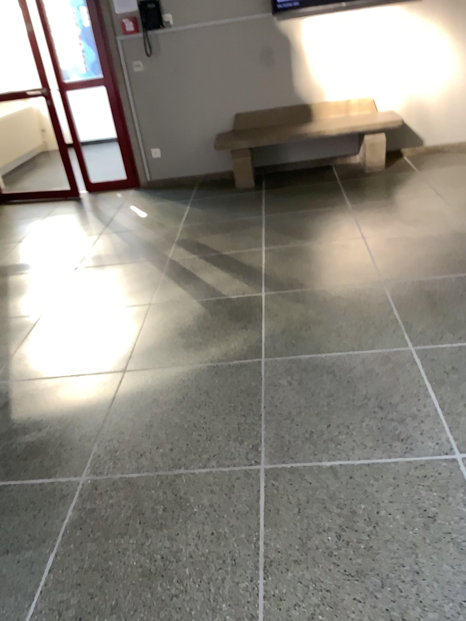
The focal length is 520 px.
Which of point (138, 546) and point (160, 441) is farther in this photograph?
point (160, 441)

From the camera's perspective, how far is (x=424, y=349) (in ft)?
7.84

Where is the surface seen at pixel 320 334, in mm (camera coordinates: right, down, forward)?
(432, 130, 2615)

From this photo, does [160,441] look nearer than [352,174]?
Yes

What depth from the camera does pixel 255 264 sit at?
11.4 ft

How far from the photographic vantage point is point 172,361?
102 inches

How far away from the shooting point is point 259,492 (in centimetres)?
181

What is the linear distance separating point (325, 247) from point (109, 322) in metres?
1.52

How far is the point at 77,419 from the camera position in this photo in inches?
90.5

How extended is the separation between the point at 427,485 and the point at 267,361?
3.12 feet

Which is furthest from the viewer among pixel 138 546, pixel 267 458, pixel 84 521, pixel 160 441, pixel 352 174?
pixel 352 174

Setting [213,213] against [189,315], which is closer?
[189,315]

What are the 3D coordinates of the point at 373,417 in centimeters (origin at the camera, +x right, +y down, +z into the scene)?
(55, 43, 206)

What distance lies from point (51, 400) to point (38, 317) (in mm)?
913

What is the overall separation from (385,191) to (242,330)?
89.9 inches

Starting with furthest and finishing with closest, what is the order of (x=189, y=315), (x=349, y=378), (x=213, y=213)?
(x=213, y=213), (x=189, y=315), (x=349, y=378)

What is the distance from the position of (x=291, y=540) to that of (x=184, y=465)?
0.52 metres

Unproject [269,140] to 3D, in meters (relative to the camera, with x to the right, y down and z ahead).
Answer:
(0.32, -1.52, 4.73)

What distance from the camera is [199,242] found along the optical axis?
3.95 metres

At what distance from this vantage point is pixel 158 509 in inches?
71.3

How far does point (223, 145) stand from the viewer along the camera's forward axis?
16.0 feet

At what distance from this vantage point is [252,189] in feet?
16.2

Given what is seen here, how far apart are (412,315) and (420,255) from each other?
2.42ft
